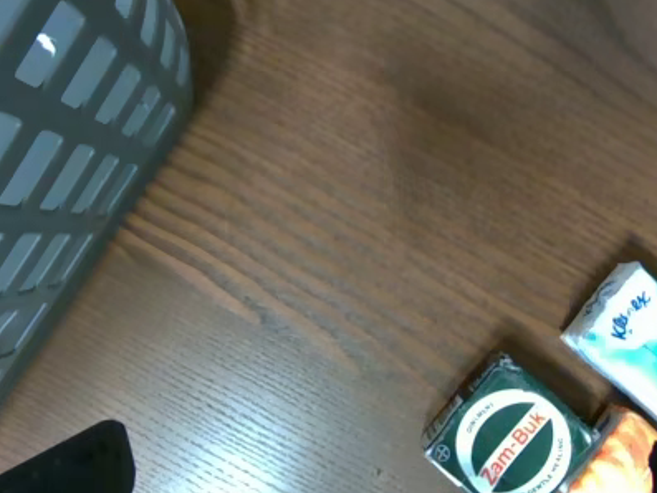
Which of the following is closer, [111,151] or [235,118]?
[111,151]

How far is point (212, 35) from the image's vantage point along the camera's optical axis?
30.1cm

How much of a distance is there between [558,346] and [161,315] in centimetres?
21.2

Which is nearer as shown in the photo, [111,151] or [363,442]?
[111,151]

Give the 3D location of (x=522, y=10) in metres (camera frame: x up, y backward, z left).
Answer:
(0.129, -0.286, -0.106)

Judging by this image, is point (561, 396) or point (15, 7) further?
point (561, 396)

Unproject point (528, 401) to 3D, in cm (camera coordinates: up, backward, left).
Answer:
(-7.5, -25.0, -9.7)

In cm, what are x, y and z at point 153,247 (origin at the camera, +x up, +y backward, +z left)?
(-0.1, -29.7, 9.2)

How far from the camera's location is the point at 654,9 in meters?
0.280

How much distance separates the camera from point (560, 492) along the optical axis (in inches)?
10.61

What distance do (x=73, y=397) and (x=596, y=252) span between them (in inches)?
11.39

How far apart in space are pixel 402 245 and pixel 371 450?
0.110 m

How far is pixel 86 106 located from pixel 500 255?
201 millimetres

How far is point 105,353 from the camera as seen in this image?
0.296 metres

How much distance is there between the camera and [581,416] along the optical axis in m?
0.270

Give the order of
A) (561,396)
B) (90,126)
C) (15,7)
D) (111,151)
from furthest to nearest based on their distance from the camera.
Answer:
(561,396)
(111,151)
(90,126)
(15,7)

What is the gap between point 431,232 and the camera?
0.932 ft

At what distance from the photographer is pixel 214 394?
0.950ft

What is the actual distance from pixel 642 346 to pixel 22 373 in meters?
0.317

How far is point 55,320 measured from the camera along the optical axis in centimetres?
29.7

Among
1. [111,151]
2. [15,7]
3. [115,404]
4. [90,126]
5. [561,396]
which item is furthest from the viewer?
[115,404]

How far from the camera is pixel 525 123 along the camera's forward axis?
0.927 ft

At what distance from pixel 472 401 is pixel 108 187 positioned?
7.74 inches
